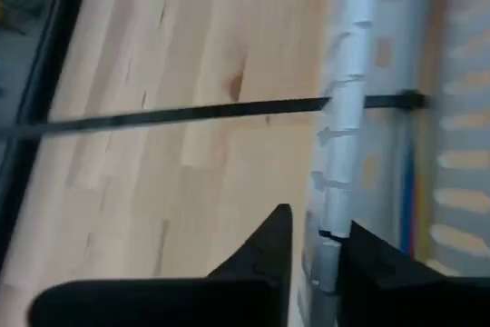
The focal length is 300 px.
> I need the offset from my fingertips to the thin black plastic ziptie located at (407,100) along my own left/right, up/down and forward/back axes. (Unit: millimetres) A rough figure will do. Just the number. Positive means right and down and forward.
[72, -30, 100]
